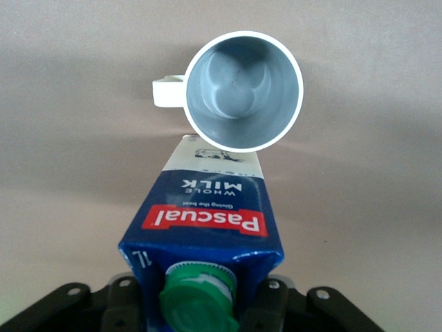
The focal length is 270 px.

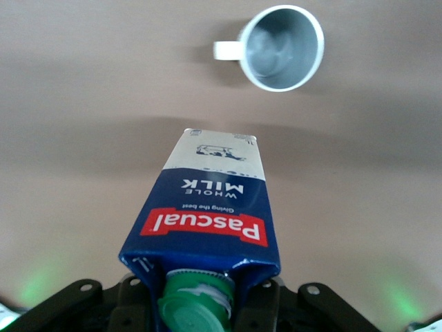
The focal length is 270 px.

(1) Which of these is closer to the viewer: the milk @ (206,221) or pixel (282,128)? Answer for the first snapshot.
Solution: milk @ (206,221)
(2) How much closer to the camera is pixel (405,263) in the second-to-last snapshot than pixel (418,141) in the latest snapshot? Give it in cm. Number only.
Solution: 6.4
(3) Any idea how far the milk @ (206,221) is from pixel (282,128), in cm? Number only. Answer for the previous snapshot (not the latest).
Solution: 10.1
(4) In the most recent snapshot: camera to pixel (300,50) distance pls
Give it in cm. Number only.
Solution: 33.0
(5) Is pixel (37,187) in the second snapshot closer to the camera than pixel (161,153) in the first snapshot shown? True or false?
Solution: False
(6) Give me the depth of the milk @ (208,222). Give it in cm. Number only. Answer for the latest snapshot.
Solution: 12.8
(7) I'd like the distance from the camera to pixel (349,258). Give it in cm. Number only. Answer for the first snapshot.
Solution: 35.2
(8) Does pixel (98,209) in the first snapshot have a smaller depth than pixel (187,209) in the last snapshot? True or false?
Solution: False
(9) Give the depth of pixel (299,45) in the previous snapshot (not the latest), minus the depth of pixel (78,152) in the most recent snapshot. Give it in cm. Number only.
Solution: -15.2
